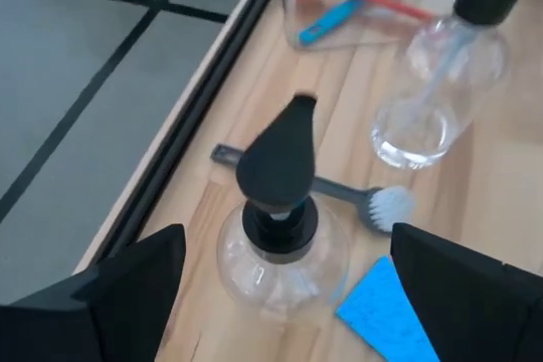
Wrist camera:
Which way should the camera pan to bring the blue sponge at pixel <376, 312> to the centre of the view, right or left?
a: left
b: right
b
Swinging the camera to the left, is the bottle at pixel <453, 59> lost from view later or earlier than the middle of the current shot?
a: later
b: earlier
b
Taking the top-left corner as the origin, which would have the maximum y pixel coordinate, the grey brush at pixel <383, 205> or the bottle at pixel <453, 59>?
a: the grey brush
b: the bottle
a
